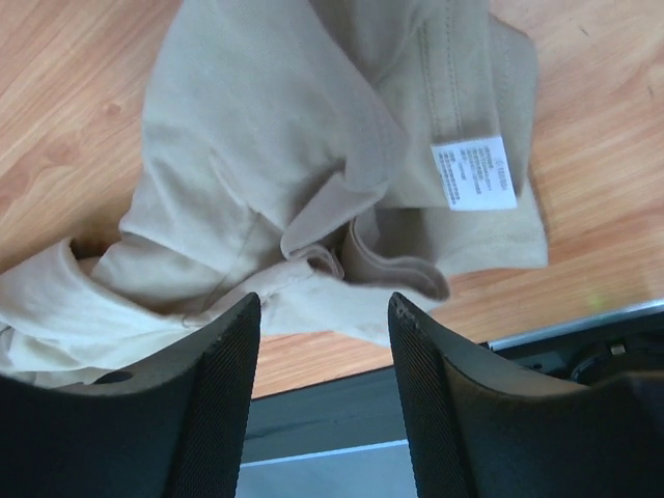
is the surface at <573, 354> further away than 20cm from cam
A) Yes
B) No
A)
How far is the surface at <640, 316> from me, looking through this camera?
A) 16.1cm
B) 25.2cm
B)
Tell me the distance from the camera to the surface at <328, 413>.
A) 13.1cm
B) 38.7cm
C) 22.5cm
B)
